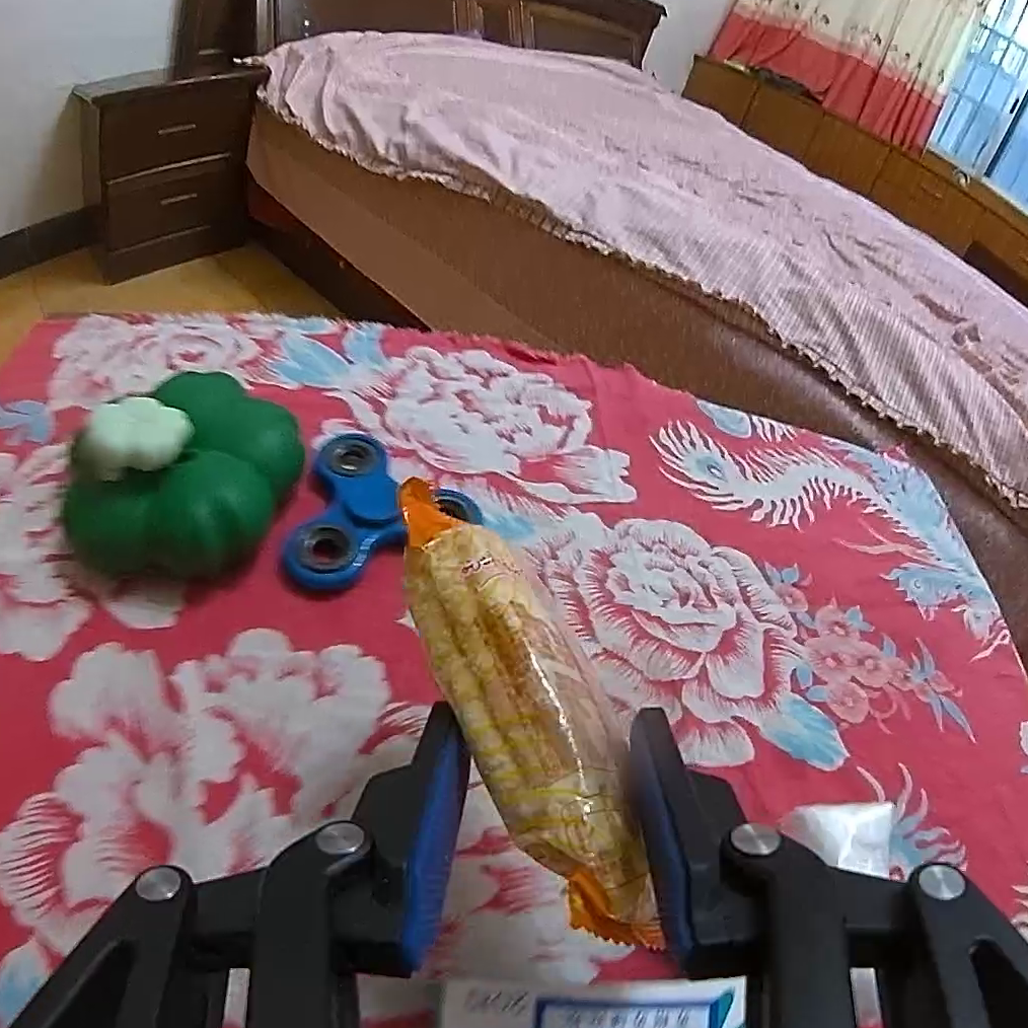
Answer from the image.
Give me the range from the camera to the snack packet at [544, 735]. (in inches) It's 4 inches away.
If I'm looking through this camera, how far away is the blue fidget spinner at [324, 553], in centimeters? Looks like 20 centimeters.
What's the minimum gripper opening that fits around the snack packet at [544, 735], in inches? Roughly 1 inch.
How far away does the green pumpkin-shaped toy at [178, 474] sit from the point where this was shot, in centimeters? Its depth is about 17 centimeters.
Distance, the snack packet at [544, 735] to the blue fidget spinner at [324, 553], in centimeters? Looks like 13 centimeters.
